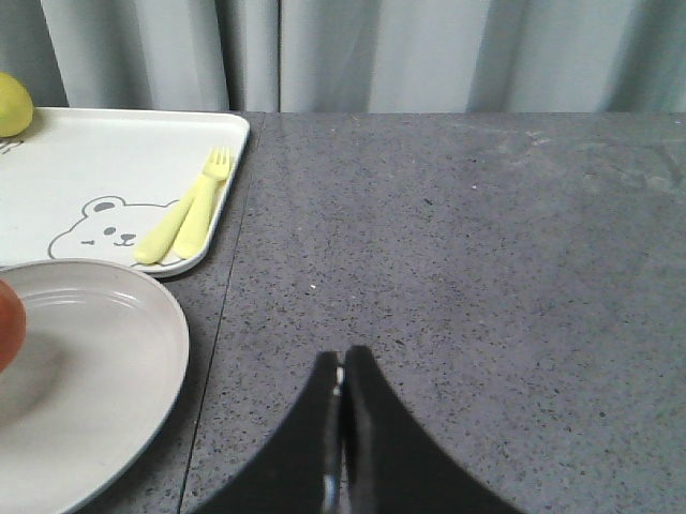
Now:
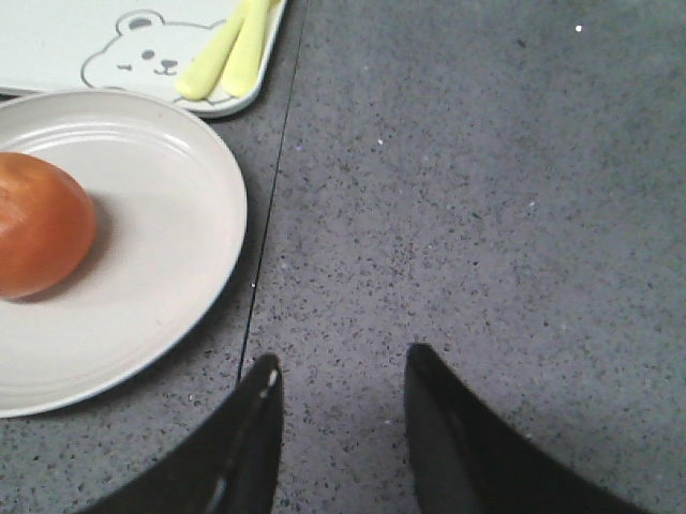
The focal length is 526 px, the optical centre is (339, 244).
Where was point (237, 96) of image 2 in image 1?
[186, 258]
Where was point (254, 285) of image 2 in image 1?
[196, 422]
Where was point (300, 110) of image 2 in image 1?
[243, 266]
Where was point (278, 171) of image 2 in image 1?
[222, 318]
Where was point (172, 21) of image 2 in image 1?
[132, 203]
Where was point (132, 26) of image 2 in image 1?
[97, 209]
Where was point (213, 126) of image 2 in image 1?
[164, 284]
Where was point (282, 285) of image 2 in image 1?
[223, 419]
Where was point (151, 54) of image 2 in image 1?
[113, 230]
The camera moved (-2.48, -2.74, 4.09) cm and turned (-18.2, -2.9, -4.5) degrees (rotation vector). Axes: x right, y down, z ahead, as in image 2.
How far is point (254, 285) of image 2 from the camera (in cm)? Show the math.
Same point in image 1: (196, 422)
Lens distortion: small
Without the rotation = (196, 422) rotated by (18.2, 2.9, 4.5) degrees = (224, 238)
Disparity in y = 238 − 285 = -47 px
Pixels from centre = 238 − 244 = -6 px
Depth = (focal length × move down − pixels from centre × move ahead) ÷ disparity = (526 × (-2.74) − (-6) × 4.09) ÷ (-47) = (-1441.24 − (-24.54)) ÷ (-47) = -1416.7 ÷ (-47) = 30.1 cm
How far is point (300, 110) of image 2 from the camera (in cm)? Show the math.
Same point in image 1: (243, 266)
Lens distortion: small
Without the rotation = (243, 266) rotated by (18.2, 2.9, 4.5) degrees = (272, 89)
Disparity in x = 272 − 300 = -28 px
Pixels from centre = 272 − 339 = -67 px
Depth = (focal length × move right − pixels from centre × move ahead) ÷ disparity = (526 × (-2.48) − (-67) × 4.09) ÷ (-28) = (-1304.48 − (-274.03)) ÷ (-28) = -1030.45 ÷ (-28) = 36.8 cm
